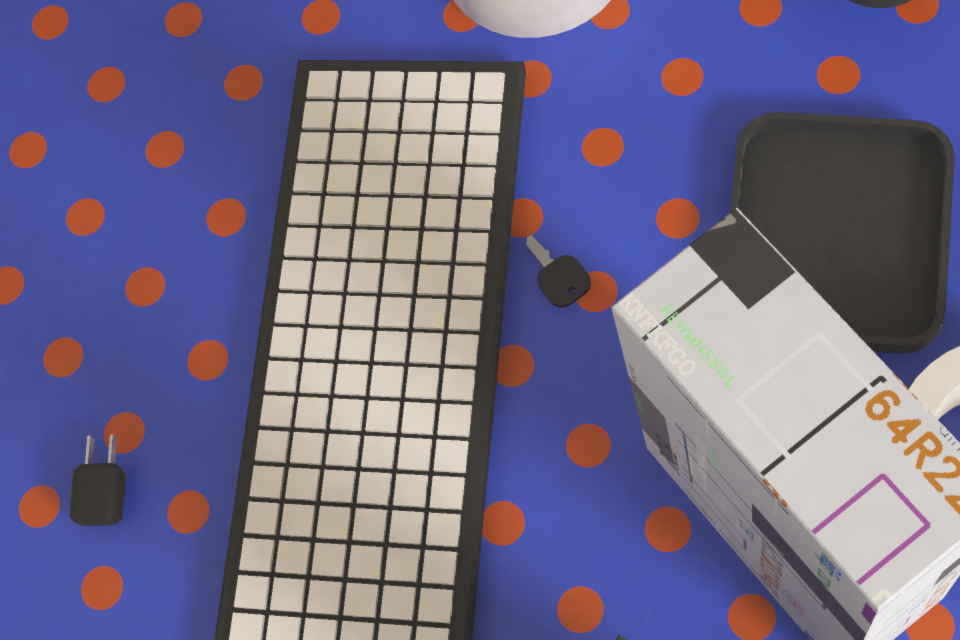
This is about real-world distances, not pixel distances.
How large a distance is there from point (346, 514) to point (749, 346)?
0.945 ft

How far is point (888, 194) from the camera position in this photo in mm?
831

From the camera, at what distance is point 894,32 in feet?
2.832

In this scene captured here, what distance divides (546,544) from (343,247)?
19.4 cm

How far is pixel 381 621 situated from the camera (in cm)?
79.0

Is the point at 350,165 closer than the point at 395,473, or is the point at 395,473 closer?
the point at 395,473

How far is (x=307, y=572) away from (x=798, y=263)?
29.9 cm

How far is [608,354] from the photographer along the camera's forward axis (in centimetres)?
83.0

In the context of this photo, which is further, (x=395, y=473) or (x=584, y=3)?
(x=584, y=3)

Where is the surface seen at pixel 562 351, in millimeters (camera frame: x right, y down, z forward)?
(43, 17, 835)

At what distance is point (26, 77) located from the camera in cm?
94.4

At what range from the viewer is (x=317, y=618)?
795 millimetres

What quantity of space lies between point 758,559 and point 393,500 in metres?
0.188

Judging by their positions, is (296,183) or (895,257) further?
(296,183)

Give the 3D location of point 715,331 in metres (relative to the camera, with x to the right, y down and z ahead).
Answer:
(0.088, 0.004, 0.595)

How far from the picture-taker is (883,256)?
2.691 ft

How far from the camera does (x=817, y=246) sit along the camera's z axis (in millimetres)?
828
